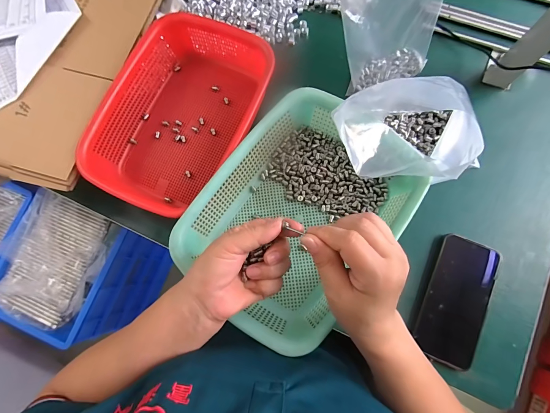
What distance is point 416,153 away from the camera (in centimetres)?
35.7

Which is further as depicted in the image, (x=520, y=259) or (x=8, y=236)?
(x=8, y=236)

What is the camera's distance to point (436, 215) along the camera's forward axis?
0.411 meters

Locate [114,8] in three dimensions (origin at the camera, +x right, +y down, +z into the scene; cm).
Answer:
(-26.0, -32.0, 46.5)

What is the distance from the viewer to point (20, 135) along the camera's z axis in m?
0.414

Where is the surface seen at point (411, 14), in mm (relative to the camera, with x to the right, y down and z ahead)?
(191, -267, 401)

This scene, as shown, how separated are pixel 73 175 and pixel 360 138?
1.277 feet

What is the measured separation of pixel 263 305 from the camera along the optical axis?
0.385 m

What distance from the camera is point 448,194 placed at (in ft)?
1.370

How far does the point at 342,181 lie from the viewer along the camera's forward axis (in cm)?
41.8

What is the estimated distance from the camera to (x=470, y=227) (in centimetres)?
41.2

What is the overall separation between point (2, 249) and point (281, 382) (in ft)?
3.130

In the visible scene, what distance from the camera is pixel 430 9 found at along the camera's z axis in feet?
1.283

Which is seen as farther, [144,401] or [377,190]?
[377,190]

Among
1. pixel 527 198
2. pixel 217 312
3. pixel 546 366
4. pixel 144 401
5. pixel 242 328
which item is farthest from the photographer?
pixel 546 366

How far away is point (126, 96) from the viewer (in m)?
0.439

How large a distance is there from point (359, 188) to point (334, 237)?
19.7 centimetres

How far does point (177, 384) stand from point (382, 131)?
34.4 cm

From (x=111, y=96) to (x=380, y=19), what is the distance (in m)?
0.388

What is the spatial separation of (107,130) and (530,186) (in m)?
0.624

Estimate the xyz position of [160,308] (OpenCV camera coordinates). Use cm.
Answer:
(-11.5, 10.3, 28.9)

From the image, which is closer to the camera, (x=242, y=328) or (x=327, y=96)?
(x=242, y=328)

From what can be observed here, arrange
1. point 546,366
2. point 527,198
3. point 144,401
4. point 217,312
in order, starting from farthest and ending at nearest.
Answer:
point 546,366 → point 527,198 → point 217,312 → point 144,401
